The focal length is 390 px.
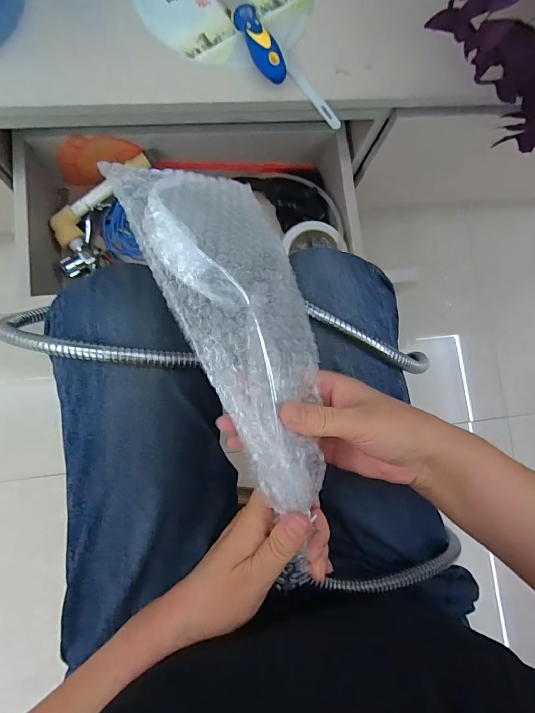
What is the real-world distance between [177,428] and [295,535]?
0.14 metres

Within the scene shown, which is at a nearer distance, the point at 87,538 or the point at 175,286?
the point at 175,286

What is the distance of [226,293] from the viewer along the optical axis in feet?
0.77

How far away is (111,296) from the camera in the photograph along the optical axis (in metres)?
0.31

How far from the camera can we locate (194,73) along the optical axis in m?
0.49

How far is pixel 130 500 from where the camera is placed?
314 millimetres

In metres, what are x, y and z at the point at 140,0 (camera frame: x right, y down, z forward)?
(-0.155, -0.435, 0.476)

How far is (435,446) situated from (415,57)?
0.49m

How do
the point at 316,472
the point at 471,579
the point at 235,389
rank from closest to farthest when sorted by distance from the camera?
the point at 235,389
the point at 316,472
the point at 471,579

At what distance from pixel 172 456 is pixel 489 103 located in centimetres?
53.7

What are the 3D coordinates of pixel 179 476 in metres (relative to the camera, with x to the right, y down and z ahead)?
(-0.076, 0.104, 0.336)

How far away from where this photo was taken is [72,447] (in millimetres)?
320

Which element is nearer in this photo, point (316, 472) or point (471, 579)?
point (316, 472)

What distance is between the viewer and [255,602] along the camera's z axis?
0.789 feet

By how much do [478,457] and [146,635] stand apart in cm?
24.7

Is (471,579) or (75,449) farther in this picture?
(471,579)

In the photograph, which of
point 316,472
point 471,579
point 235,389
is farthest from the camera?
point 471,579

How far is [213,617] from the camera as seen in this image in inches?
9.45

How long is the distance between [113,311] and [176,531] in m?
0.19

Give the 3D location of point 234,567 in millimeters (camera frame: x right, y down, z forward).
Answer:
(-21, 134, 248)

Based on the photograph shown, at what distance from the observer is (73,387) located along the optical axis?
0.31m

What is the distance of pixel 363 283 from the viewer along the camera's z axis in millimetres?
350

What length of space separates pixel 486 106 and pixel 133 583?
63.7cm
